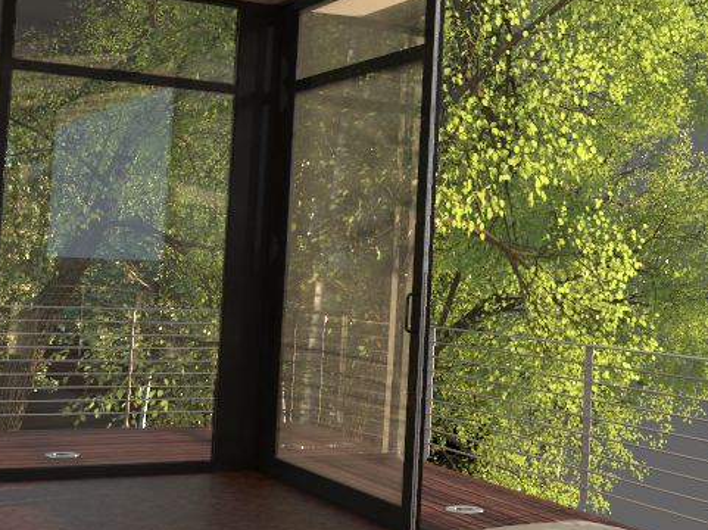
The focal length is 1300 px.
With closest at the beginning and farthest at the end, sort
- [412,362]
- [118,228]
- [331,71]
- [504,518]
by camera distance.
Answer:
[412,362]
[504,518]
[331,71]
[118,228]

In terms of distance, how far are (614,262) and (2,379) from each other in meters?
5.99

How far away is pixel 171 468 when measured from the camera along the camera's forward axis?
6.95 metres

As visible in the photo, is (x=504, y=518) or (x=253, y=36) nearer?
(x=504, y=518)

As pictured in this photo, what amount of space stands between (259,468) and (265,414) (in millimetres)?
287

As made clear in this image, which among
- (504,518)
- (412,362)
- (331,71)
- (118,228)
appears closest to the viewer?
(412,362)

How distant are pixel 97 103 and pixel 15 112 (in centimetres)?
39

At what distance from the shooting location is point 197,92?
697 cm

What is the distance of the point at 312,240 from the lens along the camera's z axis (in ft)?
21.4

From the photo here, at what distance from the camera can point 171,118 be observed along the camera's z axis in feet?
22.7

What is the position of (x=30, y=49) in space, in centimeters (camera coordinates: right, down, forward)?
(-156, -106, 664)

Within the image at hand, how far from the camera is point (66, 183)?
22.1ft

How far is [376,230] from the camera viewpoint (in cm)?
585

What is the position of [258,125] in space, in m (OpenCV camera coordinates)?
(-0.50, -0.75, 7.10)

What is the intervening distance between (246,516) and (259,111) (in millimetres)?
2283

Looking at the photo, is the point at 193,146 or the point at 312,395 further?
the point at 193,146

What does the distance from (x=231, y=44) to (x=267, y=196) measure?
826 millimetres

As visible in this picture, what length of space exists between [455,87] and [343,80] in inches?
236

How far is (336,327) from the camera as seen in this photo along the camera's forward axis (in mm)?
6204

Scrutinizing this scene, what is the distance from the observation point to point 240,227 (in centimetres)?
707

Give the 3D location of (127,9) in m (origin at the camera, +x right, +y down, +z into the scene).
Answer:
(-1.14, -1.30, 6.82)

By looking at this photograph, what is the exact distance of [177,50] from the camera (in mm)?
6927

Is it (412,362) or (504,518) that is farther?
(504,518)
